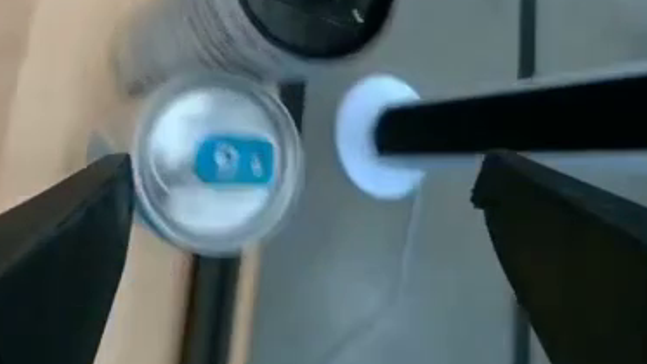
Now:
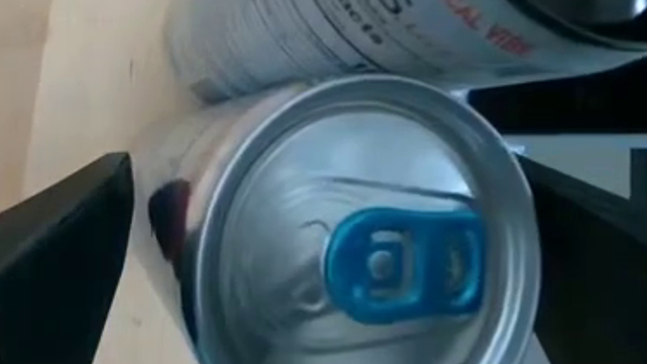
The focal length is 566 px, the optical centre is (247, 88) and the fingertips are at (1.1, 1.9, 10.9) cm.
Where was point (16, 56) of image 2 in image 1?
[3, 64]
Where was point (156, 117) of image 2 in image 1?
[103, 106]
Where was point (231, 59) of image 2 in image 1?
[154, 67]
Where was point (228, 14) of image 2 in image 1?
[154, 42]
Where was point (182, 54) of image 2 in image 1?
[124, 65]
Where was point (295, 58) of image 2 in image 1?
[187, 64]
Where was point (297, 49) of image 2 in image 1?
[188, 60]
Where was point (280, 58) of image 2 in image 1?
[180, 64]
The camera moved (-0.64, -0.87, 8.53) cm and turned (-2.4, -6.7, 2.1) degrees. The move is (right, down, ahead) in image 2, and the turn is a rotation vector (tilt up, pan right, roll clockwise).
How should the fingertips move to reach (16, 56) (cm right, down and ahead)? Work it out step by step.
Match in image 1: (3, 64)
Lens distortion: small
With the camera's turn undone = (3, 64) rotated by (2.4, 6.7, -2.1) degrees = (76, 49)
Parallax in x = 76 - 16 = 60 px
Pixels from centre = 76 - 247 = -171 px
Depth = (focal length * move right - pixels from centre * move ahead) / parallax = (566 * (-0.64) - (-171) * 8.53) / 60 = (-362.24 - (-1458.63)) / 60 = 1096.39 / 60 = 18.3 cm
Right of the camera = (x - centre x) * depth / focal length = (16 - 247) * 18.3 / 566 = -7.5 cm
Down from the camera = (y - centre y) * depth / focal length = (56 - 88) * 18.3 / 566 = -1.0 cm
Offset = (right, down, depth) - fingertips = (-7.5, -1.0, 18.3) - (1.1, 1.9, 10.9) = (-8.6, -2.9, 7.4) cm
Would closing now pinch that exact spot? no
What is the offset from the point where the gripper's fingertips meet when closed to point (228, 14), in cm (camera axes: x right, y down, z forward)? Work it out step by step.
Match in image 1: (154, 42)
Lens distortion: small
With the camera's turn undone = (154, 42) rotated by (2.4, 6.7, -2.1) degrees = (219, 21)
Parallax in x = 219 - 228 = -9 px, too small to triangulate
Depth by eye ~ 12.4 cm
Right of the camera = (x - centre x) * depth / focal length = (228 - 247) * 12.4 / 566 = -0.4 cm
Down from the camera = (y - centre y) * depth / focal length = (14 - 88) * 12.4 / 566 = -1.6 cm
Offset = (right, down, depth) - fingertips = (-0.4, -1.6, 12.4) - (1.1, 1.9, 10.9) = (-1.5, -3.5, 1.5) cm
Would closing now pinch that exact spot? no
